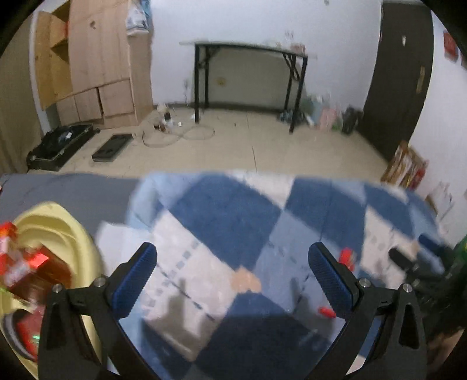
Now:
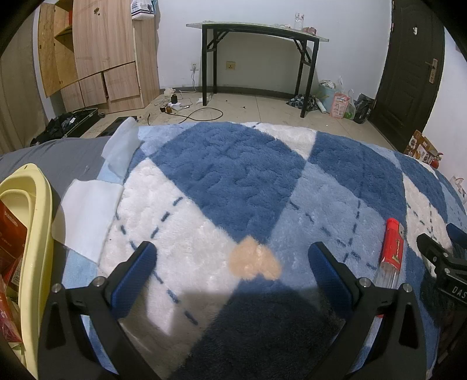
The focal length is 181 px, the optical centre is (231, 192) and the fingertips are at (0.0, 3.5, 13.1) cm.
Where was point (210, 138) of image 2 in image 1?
[212, 194]
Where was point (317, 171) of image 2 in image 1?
[290, 216]
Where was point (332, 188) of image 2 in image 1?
[299, 229]
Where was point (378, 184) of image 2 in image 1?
[339, 221]
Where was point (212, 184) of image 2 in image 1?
[216, 231]
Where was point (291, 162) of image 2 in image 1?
[271, 212]
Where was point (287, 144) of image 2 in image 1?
[269, 197]
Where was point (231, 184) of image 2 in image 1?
[229, 231]
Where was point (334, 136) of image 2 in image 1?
[307, 182]
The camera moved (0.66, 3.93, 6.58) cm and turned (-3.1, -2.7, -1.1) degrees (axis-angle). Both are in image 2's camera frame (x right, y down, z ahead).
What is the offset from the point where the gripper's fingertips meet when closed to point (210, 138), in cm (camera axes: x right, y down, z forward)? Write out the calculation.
Match in image 1: (212, 194)
Lens distortion: small
Corrected for the turn = (212, 194) rotated by (3.1, 2.7, 1.1) degrees = (221, 184)
Shift in y = 184 - 138 = 46 px
Pixels from centre = 184 - 192 = -8 px
Depth = (focal length * move down - pixels from centre * move ahead) / shift = (181 * 3.93 - (-8) * 6.58) / 46 = (711.33 - (-52.64)) / 46 = 763.97 / 46 = 16.6 cm
Right of the camera ≈ -2.0 cm
Down from the camera ≈ -5.1 cm
Offset = (right, down, depth) - fingertips = (-2.0, -5.1, 16.6) - (0.0, 3.5, 13.1) = (-2.0, -8.6, 3.5) cm
Is that point where the fingertips would close? no
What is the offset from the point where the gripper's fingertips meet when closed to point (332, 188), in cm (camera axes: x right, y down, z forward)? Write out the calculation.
Match in image 1: (299, 229)
Lens distortion: too large to triangulate
Depth ≈ 13.6 cm
Right of the camera ≈ 8.5 cm
Down from the camera ≈ -0.3 cm
Offset = (right, down, depth) - fingertips = (8.5, -0.3, 13.6) - (0.0, 3.5, 13.1) = (8.5, -3.8, 0.5) cm
Is that point where the fingertips would close? no
